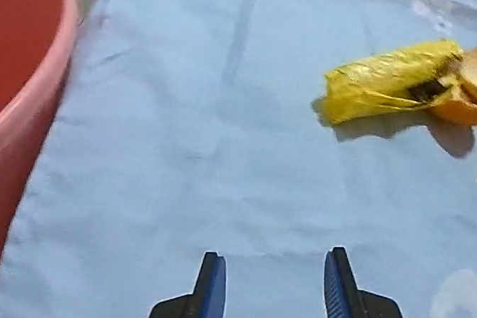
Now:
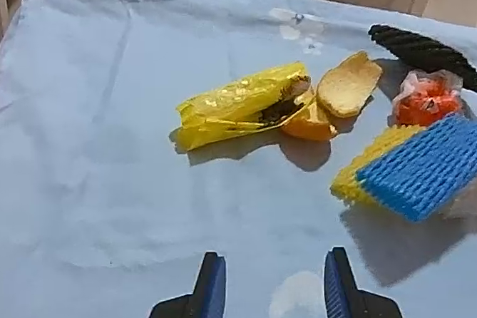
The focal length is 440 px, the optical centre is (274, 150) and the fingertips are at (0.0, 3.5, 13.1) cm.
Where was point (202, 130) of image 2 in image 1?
[357, 102]
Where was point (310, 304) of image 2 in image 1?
[470, 305]
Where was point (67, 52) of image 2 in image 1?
[185, 0]
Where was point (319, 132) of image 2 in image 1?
[473, 118]
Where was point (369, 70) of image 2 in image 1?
out of view
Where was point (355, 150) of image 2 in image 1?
out of view
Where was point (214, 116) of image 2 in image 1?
[369, 87]
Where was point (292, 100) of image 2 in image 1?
[438, 79]
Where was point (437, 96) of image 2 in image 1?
out of view
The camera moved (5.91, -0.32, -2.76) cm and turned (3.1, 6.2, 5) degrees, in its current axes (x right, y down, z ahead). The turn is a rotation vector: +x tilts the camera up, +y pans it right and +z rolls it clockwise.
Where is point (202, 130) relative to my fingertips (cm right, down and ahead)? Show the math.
In image 1: (357, 102)
Lens distortion: small
Without the rotation = (357, 102) rotated by (-3.1, -6.2, -5) degrees = (305, 122)
Shift in x = 305 - 202 = 103 px
Pixels from centre = 305 - 274 = 31 px
Depth = (focal length · move right - pixels from centre · move ahead) / shift = (440 · 5.91 - 31 · (-2.76)) / 103 = (2600.4 - (-85.56)) / 103 = 2685.96 / 103 = 26.1 cm
Right of the camera = (x - centre x) · depth / focal length = (202 - 274) · 26.1 / 440 = -4.3 cm
Down from the camera = (y - centre y) · depth / focal length = (130 - 150) · 26.1 / 440 = -1.2 cm
From the fingertips = (right, down, depth) - fingertips = (-4.3, -1.2, 26.1) - (0.0, 3.5, 13.1) = (-4.3, -4.7, 13.0) cm
If I closed now, would that point be between the fingertips? no
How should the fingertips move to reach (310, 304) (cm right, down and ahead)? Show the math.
In image 1: (470, 305)
Lens distortion: too large to triangulate
Estimated depth ≈ 21.6 cm
Right of the camera ≈ 1.9 cm
Down from the camera ≈ 7.9 cm
From the fingertips = (right, down, depth) - fingertips = (1.9, 7.9, 21.6) - (0.0, 3.5, 13.1) = (1.9, 4.4, 8.5) cm
If I closed now, would that point be between the fingertips? no
